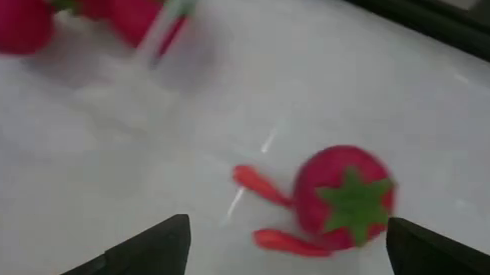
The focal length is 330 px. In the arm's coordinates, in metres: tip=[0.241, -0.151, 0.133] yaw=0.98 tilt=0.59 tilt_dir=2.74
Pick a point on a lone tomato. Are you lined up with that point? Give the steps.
Lone tomato: pixel (344, 194)
Where the gripper would land: (298, 236)
Gap right in the image ≈ 0.027 m
Gap up in the image ≈ 0.022 m
Image right, in the arm's axes = (cos(yaw), sin(yaw)) = (cos(0.98), sin(0.98)) = (0.557, 0.830)
Image up, in the arm's axes = (-sin(yaw), cos(yaw)) = (-0.830, 0.557)
Move = gap right × image right + gap up × image up = 0.027 × (0.557, 0.830) + 0.022 × (-0.830, 0.557) = (-0.003, 0.035) m
Target = tip + move = (0.241, -0.151) + (-0.003, 0.035) = (0.238, -0.116) m
Length of the move = √((-0.003)² + 0.035²) = 0.035 m
Lined up (within 0.02 m)? 0.035 ≥ 0.02, so no
